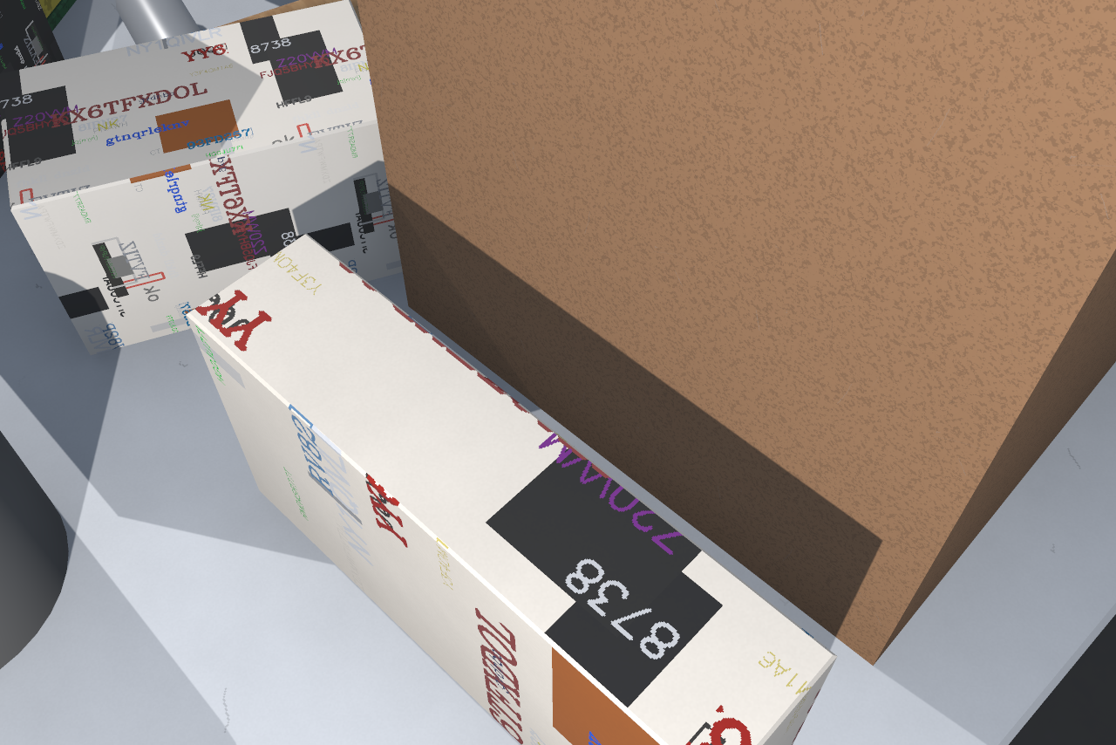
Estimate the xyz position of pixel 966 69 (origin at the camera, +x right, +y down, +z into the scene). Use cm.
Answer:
(6.7, -5.0, 18.5)

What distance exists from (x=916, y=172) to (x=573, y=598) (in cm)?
11.2

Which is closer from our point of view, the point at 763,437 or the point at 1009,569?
the point at 763,437

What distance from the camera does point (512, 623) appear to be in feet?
0.815

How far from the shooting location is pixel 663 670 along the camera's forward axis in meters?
0.234

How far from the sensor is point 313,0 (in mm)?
477

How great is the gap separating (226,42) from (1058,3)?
293mm

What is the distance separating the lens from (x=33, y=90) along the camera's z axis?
14.55 inches

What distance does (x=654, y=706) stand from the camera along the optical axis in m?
0.229

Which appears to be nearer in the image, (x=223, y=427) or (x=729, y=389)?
(x=729, y=389)

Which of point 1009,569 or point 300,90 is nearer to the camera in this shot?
point 1009,569

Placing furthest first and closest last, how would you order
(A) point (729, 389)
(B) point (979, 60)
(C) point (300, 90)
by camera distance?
1. (C) point (300, 90)
2. (A) point (729, 389)
3. (B) point (979, 60)

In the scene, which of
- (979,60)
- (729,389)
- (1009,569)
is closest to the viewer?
(979,60)

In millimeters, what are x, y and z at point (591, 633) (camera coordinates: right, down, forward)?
(7, 55, 238)

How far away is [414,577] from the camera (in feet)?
0.939

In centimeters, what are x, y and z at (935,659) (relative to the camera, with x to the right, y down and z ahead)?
(11.1, 8.4, 33.0)

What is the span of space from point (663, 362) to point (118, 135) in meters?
0.189

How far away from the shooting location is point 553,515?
255 mm

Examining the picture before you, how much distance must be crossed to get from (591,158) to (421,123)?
0.070 m

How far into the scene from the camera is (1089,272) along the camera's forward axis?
0.192 metres

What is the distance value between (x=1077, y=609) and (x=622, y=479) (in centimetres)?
14.3

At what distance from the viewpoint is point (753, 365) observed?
27.9cm

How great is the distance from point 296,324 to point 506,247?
7.2 cm
